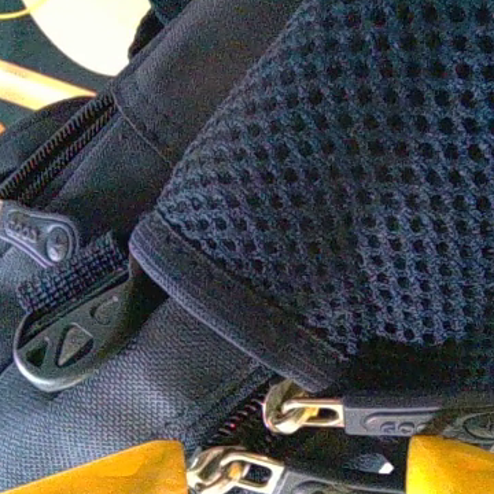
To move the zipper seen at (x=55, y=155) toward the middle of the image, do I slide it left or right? right
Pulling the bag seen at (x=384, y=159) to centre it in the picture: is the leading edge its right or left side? left
